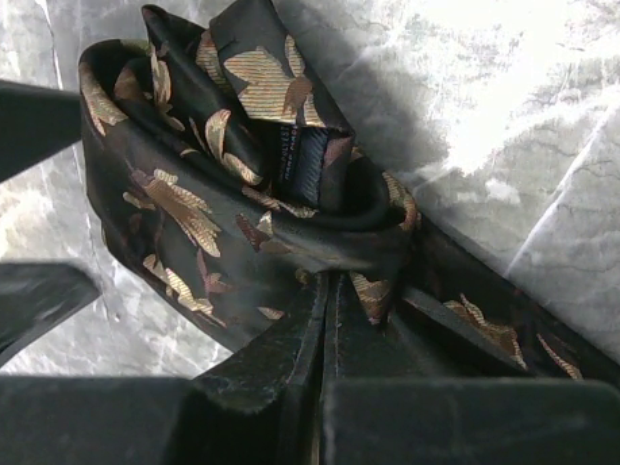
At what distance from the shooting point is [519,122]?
0.388 feet

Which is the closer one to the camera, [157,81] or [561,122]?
[561,122]

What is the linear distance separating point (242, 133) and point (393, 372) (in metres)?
0.073

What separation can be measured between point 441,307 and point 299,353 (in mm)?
58

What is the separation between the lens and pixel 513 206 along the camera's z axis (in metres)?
0.127

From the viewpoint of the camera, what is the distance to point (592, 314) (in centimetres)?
12.5

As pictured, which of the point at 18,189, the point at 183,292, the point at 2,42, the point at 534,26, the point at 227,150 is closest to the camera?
the point at 534,26

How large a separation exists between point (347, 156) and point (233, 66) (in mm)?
36

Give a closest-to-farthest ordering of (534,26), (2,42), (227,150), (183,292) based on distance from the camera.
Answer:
(534,26) < (227,150) < (183,292) < (2,42)

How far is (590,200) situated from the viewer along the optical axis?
115 millimetres

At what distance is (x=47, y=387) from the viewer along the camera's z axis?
3.5 centimetres

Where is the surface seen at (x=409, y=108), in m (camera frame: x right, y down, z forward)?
(0.026, -0.032, 0.135)

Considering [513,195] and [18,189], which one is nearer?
[513,195]

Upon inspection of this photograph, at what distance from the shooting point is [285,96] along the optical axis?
0.127m

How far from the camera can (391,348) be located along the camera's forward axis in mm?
91

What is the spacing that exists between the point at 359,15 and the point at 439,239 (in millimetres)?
62

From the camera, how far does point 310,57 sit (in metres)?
0.149

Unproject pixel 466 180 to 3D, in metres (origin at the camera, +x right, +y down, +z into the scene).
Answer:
(0.040, -0.013, 0.132)

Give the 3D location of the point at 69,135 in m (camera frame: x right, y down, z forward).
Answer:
(-0.091, -0.037, 0.208)

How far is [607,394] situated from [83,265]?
0.298 meters

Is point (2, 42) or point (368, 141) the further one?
point (2, 42)

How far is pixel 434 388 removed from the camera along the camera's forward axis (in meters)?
0.033
